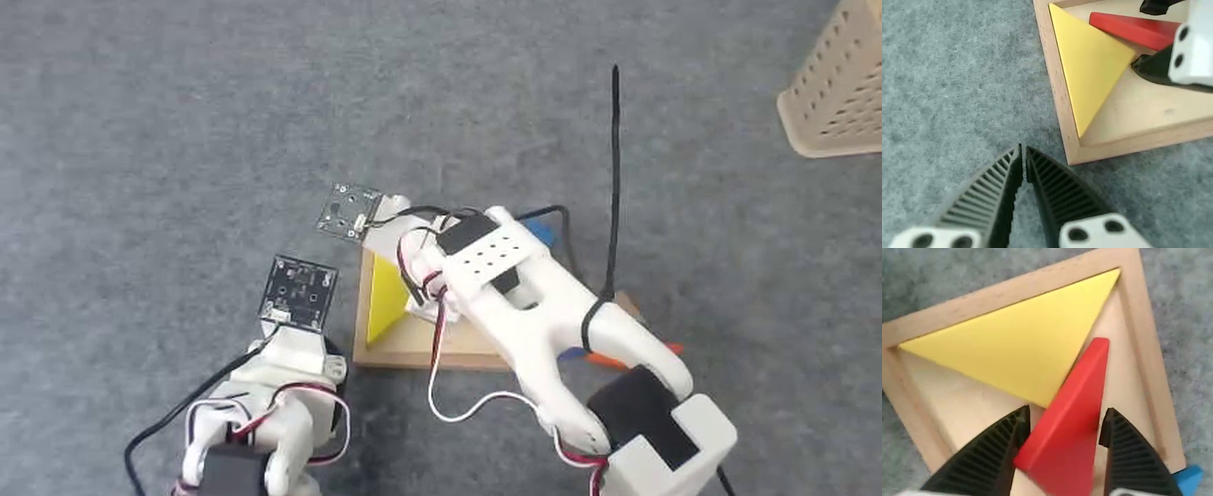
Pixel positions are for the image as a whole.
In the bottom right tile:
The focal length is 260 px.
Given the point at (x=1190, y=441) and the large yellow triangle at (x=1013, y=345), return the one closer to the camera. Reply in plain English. Looking at the point at (x=1190, y=441) and the large yellow triangle at (x=1013, y=345), the camera sits closer to the large yellow triangle at (x=1013, y=345).
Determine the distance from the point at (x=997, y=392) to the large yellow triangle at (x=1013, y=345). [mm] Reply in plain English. The Euclidean distance from the point at (x=997, y=392) to the large yellow triangle at (x=1013, y=345) measures 26 millimetres.
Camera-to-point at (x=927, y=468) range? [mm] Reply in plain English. Relative to the camera, the point at (x=927, y=468) sits at a depth of 131 millimetres.
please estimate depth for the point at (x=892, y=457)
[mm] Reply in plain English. In this image, the depth of the point at (x=892, y=457) is roughly 126 millimetres.
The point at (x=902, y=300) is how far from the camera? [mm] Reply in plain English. The camera sees the point at (x=902, y=300) at a depth of 111 millimetres.
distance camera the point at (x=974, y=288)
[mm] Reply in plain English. By my estimate, the point at (x=974, y=288) is 114 millimetres from the camera.
